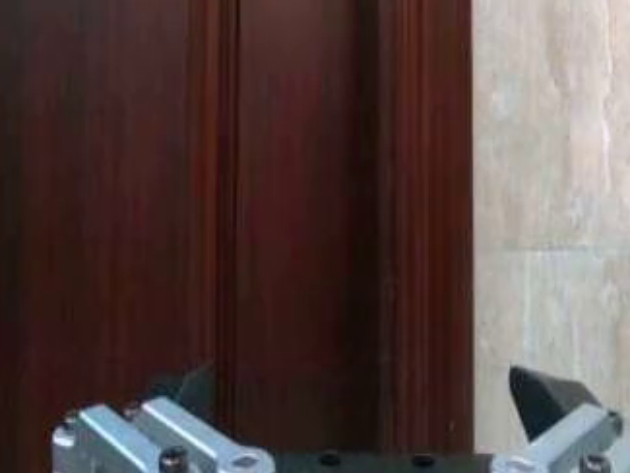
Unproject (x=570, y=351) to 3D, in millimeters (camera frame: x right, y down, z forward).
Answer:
(221, 74, 541)

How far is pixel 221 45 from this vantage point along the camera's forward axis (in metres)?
0.598

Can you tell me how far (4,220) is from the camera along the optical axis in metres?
0.574

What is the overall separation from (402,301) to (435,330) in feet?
0.103

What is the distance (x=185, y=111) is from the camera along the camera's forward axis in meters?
0.594

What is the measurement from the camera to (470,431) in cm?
51.2

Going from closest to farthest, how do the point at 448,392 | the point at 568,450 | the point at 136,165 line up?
1. the point at 568,450
2. the point at 448,392
3. the point at 136,165

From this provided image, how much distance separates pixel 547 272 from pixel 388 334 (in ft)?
0.472

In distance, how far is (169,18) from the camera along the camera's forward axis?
591 millimetres

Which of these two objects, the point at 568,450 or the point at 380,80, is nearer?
the point at 568,450

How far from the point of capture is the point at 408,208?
1.678ft

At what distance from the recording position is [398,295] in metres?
0.517

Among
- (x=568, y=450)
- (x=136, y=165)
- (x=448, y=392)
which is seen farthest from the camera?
(x=136, y=165)

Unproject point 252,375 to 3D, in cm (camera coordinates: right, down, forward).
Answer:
(-5.8, 9.8, 60.7)

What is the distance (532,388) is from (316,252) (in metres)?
0.421

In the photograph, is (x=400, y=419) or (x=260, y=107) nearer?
(x=400, y=419)

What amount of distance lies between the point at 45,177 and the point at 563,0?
48.0 cm

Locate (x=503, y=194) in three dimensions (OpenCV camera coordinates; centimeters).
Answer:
(16.1, -2.7, 53.2)

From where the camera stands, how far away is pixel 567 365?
539mm

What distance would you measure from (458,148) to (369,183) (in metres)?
0.087

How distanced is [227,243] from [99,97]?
15.6 cm

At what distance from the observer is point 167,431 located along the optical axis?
15.8 cm
